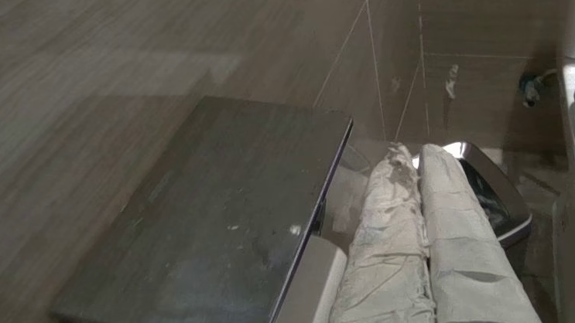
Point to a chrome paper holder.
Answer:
(219, 217)

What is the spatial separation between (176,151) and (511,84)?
98.0 centimetres

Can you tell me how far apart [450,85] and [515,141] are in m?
0.23

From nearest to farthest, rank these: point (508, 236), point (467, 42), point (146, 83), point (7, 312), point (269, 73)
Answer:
point (7, 312), point (146, 83), point (269, 73), point (508, 236), point (467, 42)

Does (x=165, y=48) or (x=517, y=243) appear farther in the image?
(x=517, y=243)

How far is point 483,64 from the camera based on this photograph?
1087mm

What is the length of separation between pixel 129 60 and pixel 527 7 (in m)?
0.91

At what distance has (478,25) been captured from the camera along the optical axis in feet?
3.36

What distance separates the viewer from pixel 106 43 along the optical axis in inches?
10.25

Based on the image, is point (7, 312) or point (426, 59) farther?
point (426, 59)

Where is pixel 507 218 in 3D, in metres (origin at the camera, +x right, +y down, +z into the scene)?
(0.340, 0.087, 0.730)

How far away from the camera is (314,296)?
32.3 cm

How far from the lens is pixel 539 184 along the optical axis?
109.7 cm

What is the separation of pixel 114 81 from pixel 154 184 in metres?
0.06

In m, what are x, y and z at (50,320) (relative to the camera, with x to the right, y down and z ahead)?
(-0.109, 0.075, 0.248)

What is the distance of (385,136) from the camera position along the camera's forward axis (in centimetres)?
82.5

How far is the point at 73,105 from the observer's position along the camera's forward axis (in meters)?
0.25

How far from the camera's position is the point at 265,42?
0.41 meters
